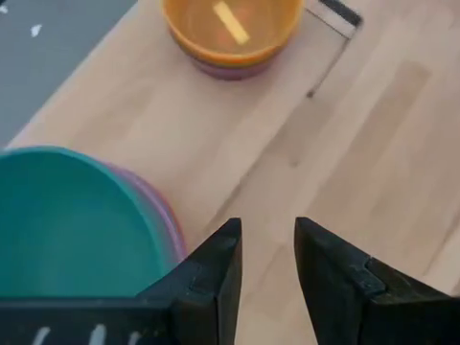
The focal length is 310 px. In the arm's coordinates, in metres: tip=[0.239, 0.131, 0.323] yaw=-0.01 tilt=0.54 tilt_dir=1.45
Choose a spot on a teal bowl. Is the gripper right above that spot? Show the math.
Teal bowl: at (8, 225)
Where the gripper would land: (237, 232)
Gap right in the image ≈ -0.164 m
Gap up in the image ≈ 0.003 m
Image right, in the arm's axes = (cos(yaw), sin(yaw)) = (cos(-0.01), sin(-0.01)) = (1.000, -0.010)
Image up, in the arm's axes = (-sin(yaw), cos(yaw)) = (0.010, 1.000)
Move = gap right * image right + gap up * image up = -0.164 * (1.000, -0.010) + 0.003 * (0.010, 1.000) = (-0.164, 0.005) m
New position = tip + move = (0.239, 0.131) + (-0.164, 0.005) = (0.075, 0.136) m
Length of the move = sqrt((-0.164)^2 + 0.005^2) = 0.164 m
Lined up (within 0.02 m)? 0.164 >= 0.02, so no
